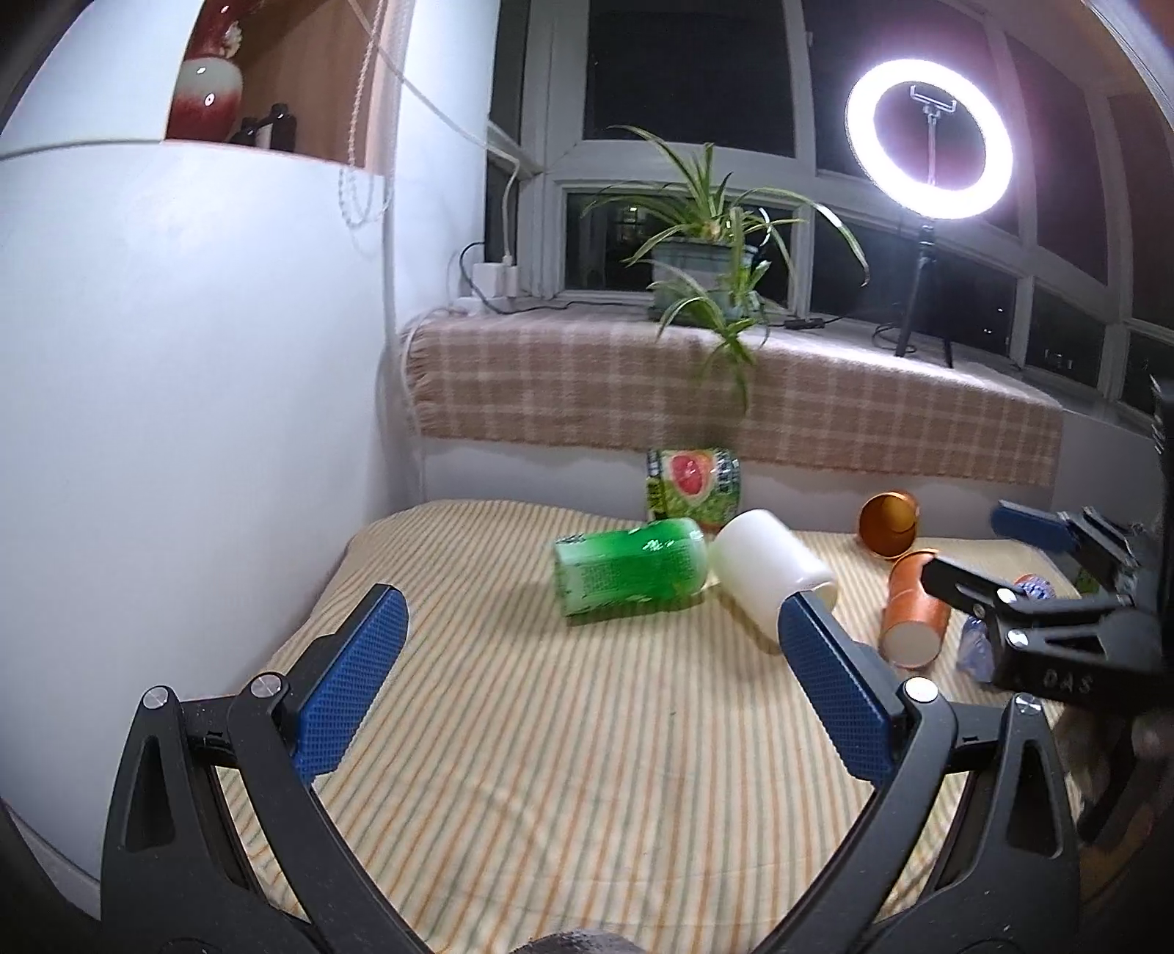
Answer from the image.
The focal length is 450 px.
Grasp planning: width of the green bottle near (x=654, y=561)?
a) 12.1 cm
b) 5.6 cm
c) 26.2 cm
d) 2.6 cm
b)
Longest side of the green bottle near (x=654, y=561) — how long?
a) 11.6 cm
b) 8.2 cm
a)
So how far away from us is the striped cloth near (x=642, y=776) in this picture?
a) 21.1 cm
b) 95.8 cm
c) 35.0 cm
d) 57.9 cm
a)
